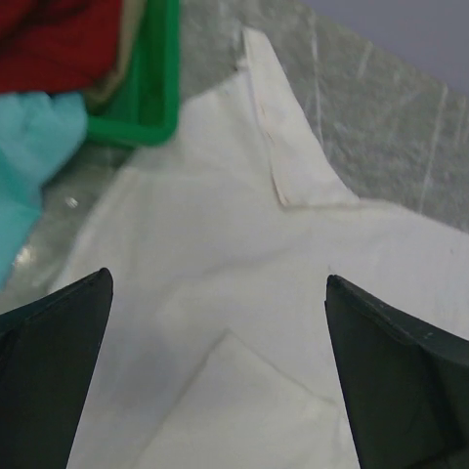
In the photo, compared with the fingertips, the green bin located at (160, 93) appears higher.
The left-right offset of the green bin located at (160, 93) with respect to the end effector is 5 cm left.
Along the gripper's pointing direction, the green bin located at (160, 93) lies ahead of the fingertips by 17 cm.
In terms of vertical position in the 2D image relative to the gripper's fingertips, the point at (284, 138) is further up.
